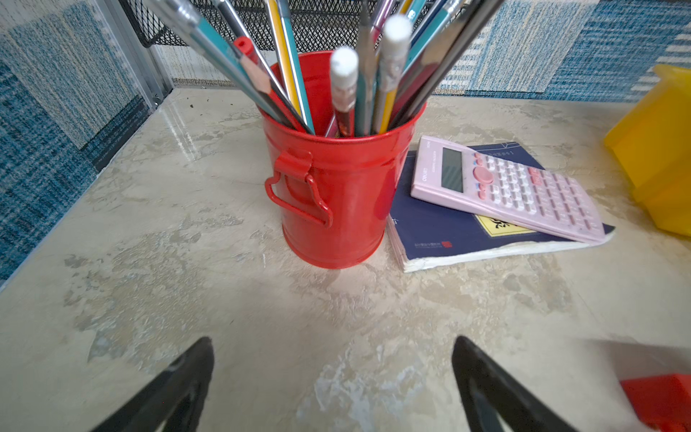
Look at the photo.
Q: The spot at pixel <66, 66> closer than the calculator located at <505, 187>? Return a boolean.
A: False
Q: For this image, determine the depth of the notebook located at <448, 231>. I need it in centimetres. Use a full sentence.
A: Relative to the camera, the notebook located at <448, 231> sits at a depth of 19.6 centimeters.
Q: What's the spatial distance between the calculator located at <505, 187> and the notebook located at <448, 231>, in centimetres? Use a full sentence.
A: A straight line from the calculator located at <505, 187> to the notebook located at <448, 231> would be 7.1 centimeters long.
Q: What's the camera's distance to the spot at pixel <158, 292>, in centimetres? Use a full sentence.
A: Along the camera's viewing axis, the spot at pixel <158, 292> is 17.8 centimeters out.
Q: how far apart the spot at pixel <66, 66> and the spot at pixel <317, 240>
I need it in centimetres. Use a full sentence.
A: The distance from the spot at pixel <66, 66> to the spot at pixel <317, 240> is 35.9 centimeters.
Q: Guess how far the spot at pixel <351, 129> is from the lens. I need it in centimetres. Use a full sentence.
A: From where the picture was taken, the spot at pixel <351, 129> is about 9.6 centimeters away.
